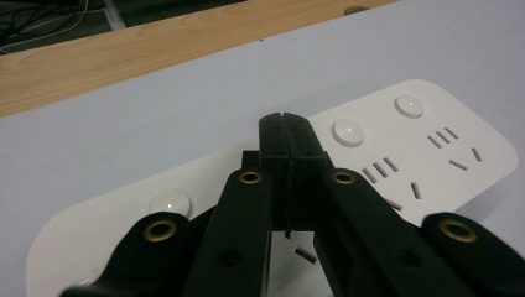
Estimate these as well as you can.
If the camera pans right, will the round white button located at (409, 105) drift toward the middle of the frame?
yes
Would you need to add to the white power strip located at (404, 135)'s x-coordinate to reach the centre's x?
no
Tapping the white power strip located at (404, 135) on its left edge sends it which way, away from the centre or toward the centre of the image?
away from the centre
